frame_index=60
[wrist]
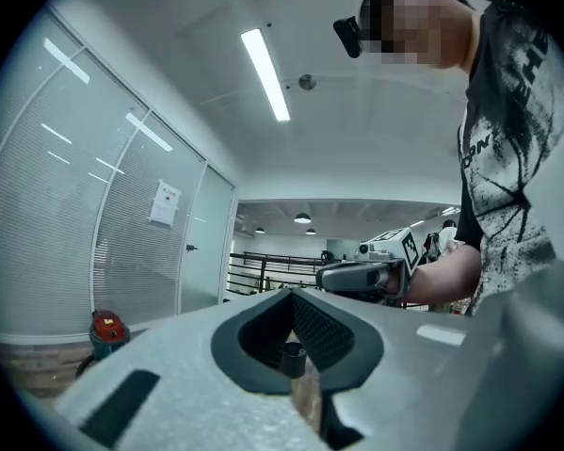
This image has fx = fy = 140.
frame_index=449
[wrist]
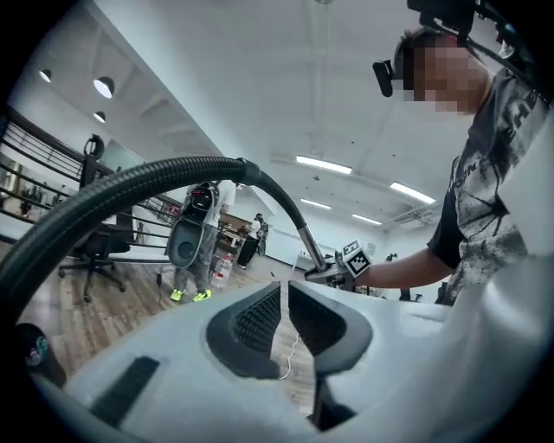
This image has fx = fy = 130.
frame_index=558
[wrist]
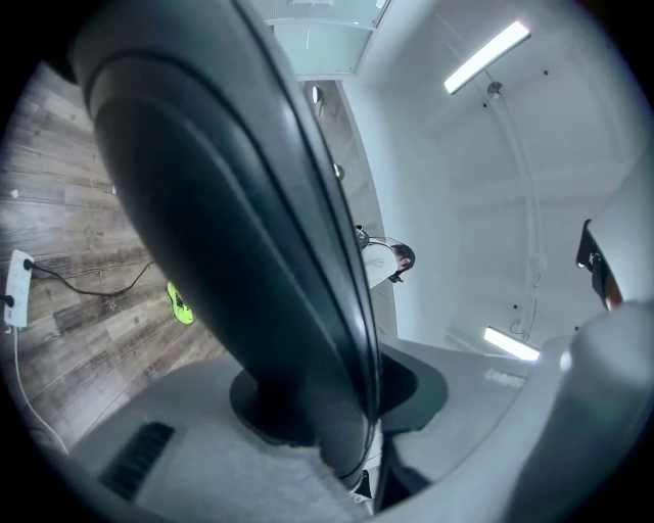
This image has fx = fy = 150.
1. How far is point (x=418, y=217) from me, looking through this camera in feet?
around 7.8 ft
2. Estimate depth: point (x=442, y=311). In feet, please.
around 9.2 ft
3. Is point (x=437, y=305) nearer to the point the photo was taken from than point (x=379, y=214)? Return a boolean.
false
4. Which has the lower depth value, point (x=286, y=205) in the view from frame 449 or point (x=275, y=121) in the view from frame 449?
point (x=286, y=205) in the view from frame 449
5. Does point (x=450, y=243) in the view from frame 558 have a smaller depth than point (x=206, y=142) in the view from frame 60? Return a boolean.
false
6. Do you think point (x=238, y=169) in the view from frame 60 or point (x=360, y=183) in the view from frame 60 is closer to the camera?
point (x=360, y=183) in the view from frame 60
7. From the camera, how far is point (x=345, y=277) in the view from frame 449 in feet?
around 1.1 ft
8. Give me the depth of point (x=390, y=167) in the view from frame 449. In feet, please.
around 8.7 ft
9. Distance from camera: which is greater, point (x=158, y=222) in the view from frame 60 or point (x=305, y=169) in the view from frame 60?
point (x=305, y=169) in the view from frame 60
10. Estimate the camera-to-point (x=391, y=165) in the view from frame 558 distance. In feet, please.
around 7.1 ft
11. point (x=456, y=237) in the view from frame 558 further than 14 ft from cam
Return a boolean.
false
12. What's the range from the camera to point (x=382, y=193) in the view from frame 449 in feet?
around 11.6 ft
